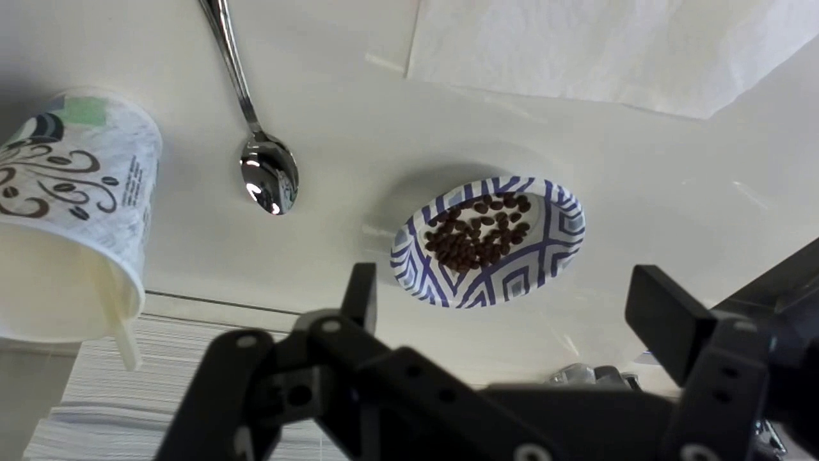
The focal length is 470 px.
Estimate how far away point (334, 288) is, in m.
0.428
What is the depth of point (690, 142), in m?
0.349
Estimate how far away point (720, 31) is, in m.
0.283
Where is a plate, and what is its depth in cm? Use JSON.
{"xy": [487, 285], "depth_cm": 40.9}
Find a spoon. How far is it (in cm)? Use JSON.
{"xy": [265, 161], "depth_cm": 29.0}
